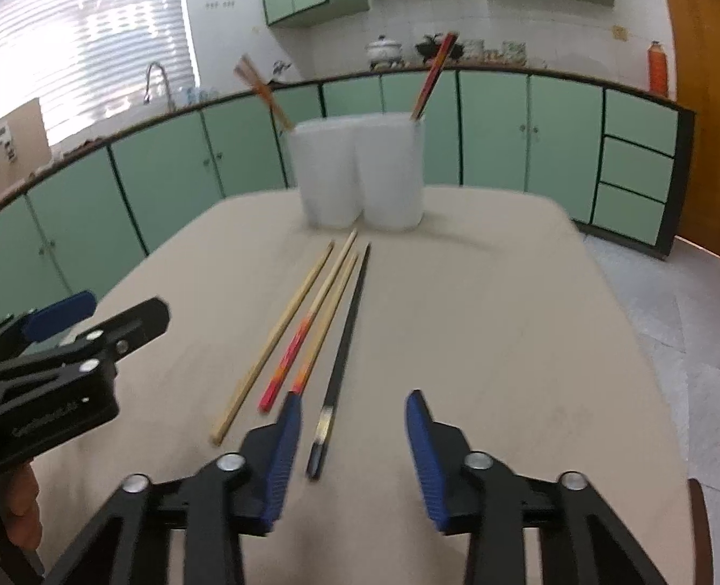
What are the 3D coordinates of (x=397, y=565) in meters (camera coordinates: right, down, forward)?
(0.016, 0.114, 0.103)

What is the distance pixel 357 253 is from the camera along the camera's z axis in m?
0.320

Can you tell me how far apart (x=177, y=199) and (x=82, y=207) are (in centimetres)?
48.6

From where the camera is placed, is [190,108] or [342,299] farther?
[190,108]

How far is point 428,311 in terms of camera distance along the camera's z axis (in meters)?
0.241

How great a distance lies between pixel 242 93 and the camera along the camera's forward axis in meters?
1.465

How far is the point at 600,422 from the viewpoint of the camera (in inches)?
5.51

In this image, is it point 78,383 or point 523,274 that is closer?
point 78,383

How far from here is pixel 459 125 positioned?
1513 mm

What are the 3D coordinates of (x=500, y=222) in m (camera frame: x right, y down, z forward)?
(0.164, -0.084, 0.357)

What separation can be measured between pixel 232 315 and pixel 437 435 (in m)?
0.222

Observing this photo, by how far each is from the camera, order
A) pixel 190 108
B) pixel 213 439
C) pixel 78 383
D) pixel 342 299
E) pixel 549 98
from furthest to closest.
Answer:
1. pixel 190 108
2. pixel 549 98
3. pixel 342 299
4. pixel 213 439
5. pixel 78 383

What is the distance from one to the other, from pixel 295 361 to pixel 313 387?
0.087 feet

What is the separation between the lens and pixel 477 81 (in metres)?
1.307

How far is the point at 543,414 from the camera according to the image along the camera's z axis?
0.154 m

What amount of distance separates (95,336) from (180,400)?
0.375ft

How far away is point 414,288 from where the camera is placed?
266mm

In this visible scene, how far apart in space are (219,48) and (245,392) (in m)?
2.489

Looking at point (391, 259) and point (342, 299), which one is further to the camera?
point (391, 259)

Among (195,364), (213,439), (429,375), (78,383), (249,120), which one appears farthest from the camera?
(249,120)

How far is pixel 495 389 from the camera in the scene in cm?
17.5

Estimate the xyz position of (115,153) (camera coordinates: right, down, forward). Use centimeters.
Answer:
(-106.9, -64.0, 106.3)

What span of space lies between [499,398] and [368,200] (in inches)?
10.24
